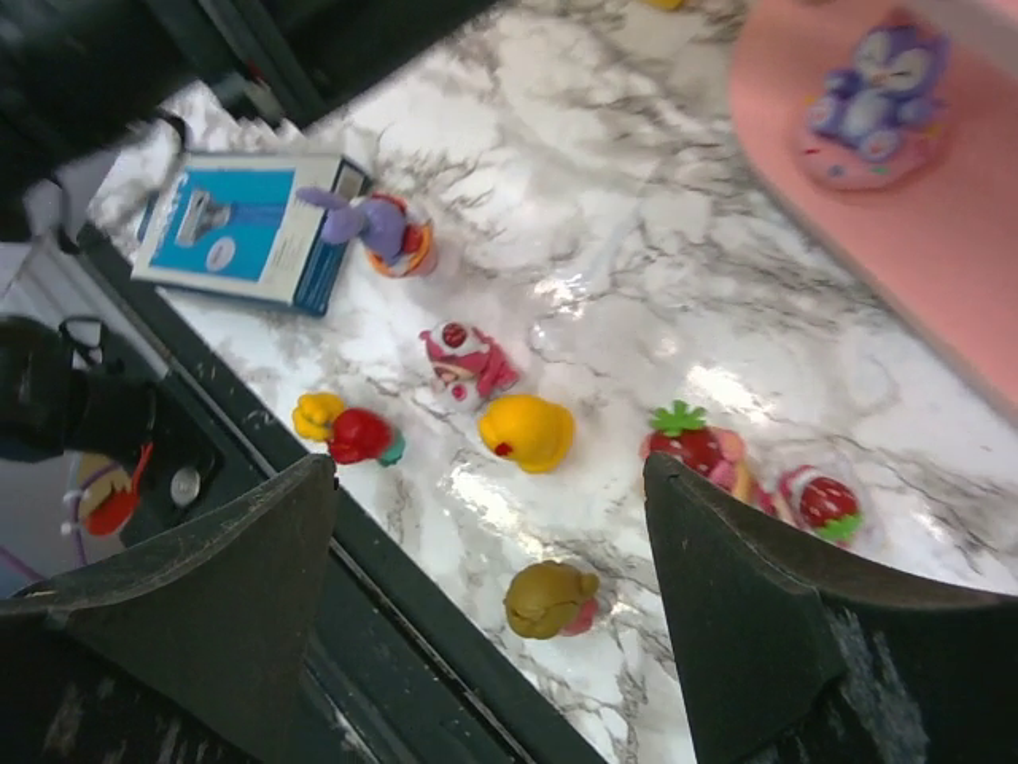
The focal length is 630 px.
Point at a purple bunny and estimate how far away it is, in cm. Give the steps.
Pixel: (376, 218)
Endpoints: (297, 198), (402, 238)
Apparent size = √((402 − 297)² + (238 − 198)²) = 112 px
True size ≈ 6.1 cm
Distance = focal length × true size ÷ apparent size = 630 × 6.1 ÷ 112 = 34.3 cm
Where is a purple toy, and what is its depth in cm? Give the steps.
Pixel: (875, 99)
Endpoints: (850, 69), (934, 115)
Apparent size = √((934 − 850)² + (115 − 69)²) = 96 px
True size ≈ 4.0 cm
Distance = focal length × true size ÷ apparent size = 630 × 4.0 ÷ 96 = 26.2 cm
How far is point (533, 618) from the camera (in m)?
0.287
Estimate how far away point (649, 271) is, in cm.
35.7
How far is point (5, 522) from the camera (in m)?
0.562
